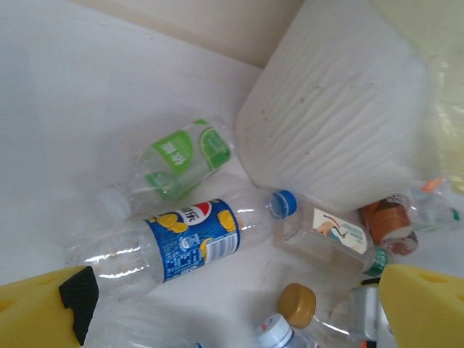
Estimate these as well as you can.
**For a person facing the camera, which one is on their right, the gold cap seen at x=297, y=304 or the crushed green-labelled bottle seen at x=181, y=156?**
The crushed green-labelled bottle

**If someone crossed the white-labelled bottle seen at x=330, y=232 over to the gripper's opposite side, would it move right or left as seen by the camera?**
Left

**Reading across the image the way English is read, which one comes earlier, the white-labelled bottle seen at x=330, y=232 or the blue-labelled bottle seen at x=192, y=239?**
The blue-labelled bottle

